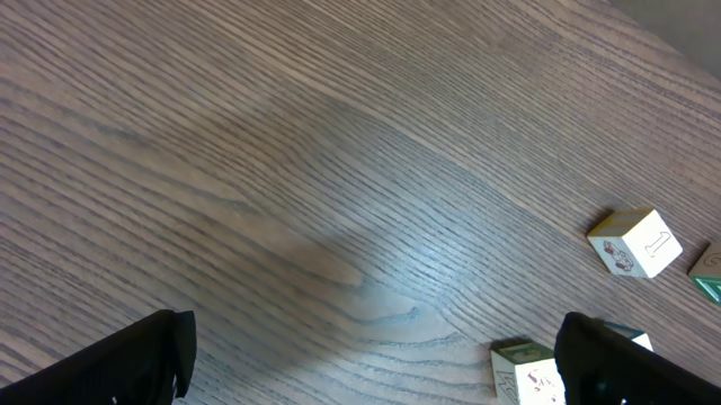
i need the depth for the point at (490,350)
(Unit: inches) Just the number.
8.9

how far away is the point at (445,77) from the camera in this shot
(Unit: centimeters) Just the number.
24.2

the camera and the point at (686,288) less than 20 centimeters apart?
No.

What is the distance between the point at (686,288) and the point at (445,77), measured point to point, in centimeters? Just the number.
22.2

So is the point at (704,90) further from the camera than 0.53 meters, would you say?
No.

